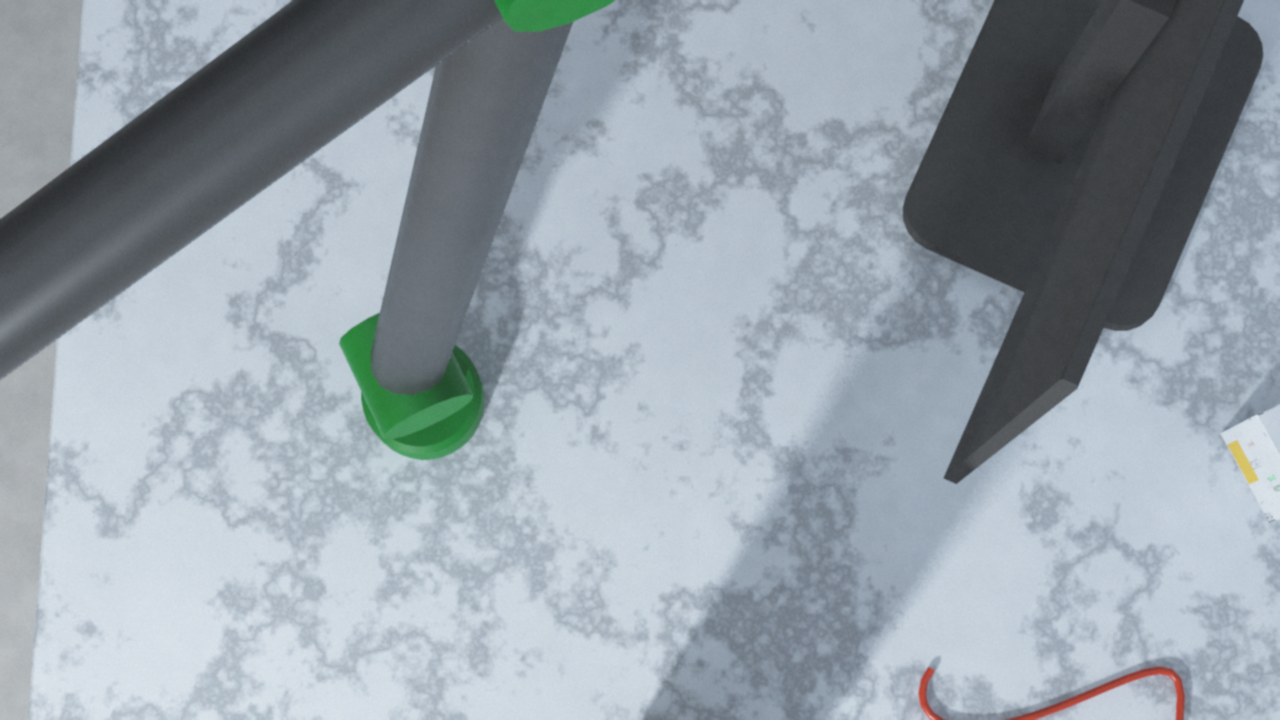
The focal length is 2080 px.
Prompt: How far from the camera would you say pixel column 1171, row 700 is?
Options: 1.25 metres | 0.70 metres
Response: 1.25 metres

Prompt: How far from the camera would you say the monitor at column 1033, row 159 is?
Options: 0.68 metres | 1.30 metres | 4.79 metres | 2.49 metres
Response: 1.30 metres

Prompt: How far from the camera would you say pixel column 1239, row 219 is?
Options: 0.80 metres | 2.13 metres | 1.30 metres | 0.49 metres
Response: 1.30 metres

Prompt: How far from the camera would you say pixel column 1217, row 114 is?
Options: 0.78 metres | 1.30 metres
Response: 1.30 metres

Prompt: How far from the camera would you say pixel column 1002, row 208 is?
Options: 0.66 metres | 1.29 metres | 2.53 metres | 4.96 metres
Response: 1.29 metres

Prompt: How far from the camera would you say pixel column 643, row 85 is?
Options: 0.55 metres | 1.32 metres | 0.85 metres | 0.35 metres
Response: 1.32 metres

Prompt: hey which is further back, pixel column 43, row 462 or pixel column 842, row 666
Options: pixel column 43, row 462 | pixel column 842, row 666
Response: pixel column 43, row 462

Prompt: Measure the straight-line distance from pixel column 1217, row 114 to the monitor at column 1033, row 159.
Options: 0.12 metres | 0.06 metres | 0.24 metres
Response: 0.12 metres

